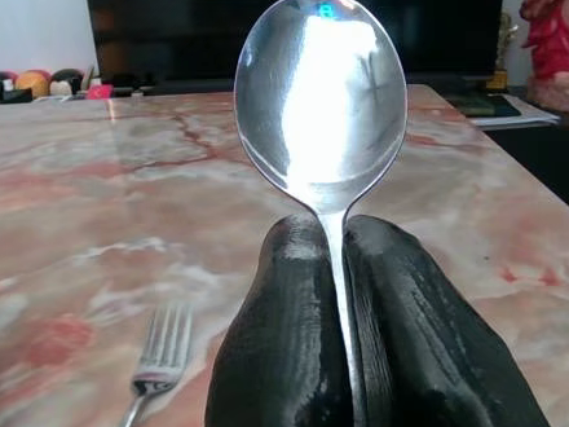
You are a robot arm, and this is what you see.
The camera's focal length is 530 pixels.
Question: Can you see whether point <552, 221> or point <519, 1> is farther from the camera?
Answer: Point <519, 1> is more distant.

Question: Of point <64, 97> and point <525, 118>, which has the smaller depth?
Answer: Point <525, 118>, by the look of it.

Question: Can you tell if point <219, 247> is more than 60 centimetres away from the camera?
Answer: Nope.

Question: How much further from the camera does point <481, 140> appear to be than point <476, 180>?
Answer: It's 9.7 centimetres farther away.

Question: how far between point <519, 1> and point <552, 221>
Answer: Best guess: 117.0 centimetres.

